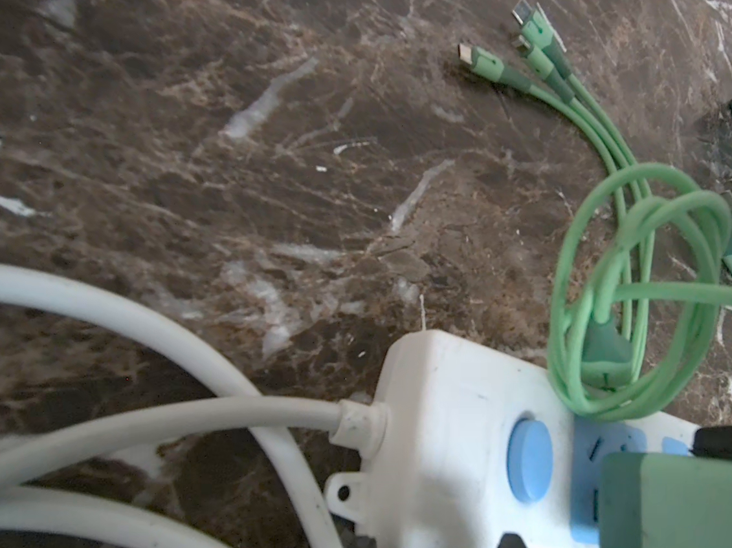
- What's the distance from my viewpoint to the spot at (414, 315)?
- 14.1cm
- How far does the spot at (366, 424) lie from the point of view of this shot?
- 10.7cm
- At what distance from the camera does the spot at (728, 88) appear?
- 29.5cm
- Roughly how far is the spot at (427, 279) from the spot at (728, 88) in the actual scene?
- 31.7cm
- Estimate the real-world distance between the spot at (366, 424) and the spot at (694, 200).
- 9.5cm
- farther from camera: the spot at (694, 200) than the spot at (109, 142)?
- nope
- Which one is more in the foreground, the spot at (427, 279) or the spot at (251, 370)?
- the spot at (251, 370)
